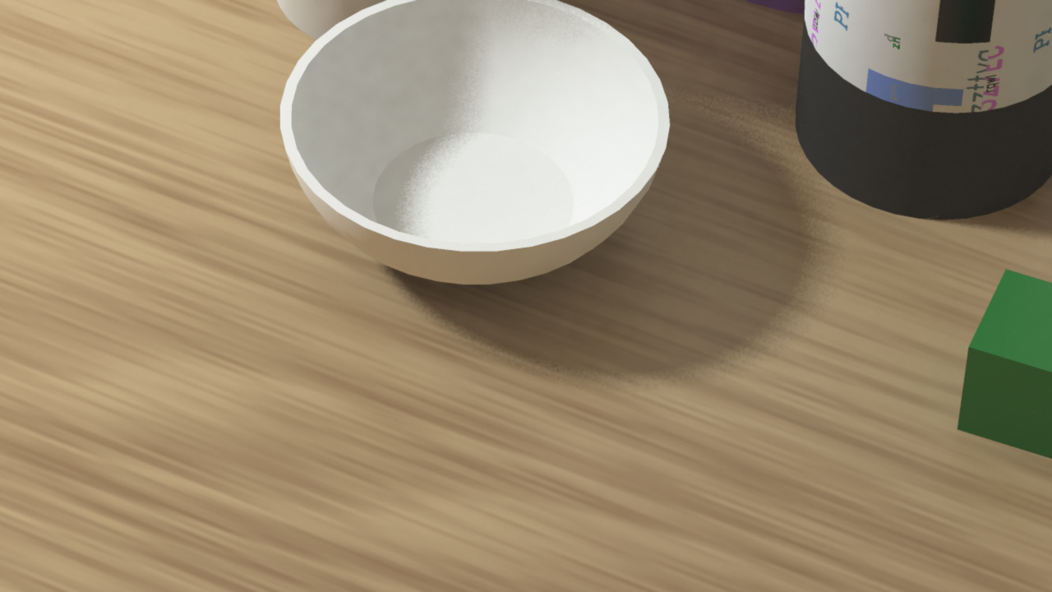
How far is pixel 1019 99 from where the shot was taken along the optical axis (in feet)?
3.732

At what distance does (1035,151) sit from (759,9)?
0.106 m

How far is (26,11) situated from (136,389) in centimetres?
15.5

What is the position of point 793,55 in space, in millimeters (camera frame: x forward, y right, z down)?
(1210, 76, -69)

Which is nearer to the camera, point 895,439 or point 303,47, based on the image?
point 895,439

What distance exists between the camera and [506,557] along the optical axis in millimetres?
1073

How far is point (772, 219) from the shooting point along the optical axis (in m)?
1.162

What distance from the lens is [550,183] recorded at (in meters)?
1.164

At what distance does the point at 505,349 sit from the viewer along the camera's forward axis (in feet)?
3.689

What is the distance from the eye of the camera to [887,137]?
45.13 inches

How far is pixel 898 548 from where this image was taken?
1078 mm

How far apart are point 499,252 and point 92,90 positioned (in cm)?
15.5

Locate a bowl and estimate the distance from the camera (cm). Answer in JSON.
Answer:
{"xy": [474, 134], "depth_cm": 117.7}

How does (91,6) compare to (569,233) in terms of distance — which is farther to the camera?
(91,6)

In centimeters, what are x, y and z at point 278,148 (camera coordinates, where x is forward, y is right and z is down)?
(117.7, -6.9, -4.1)

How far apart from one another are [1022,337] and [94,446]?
24.1 cm

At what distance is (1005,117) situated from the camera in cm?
114.0
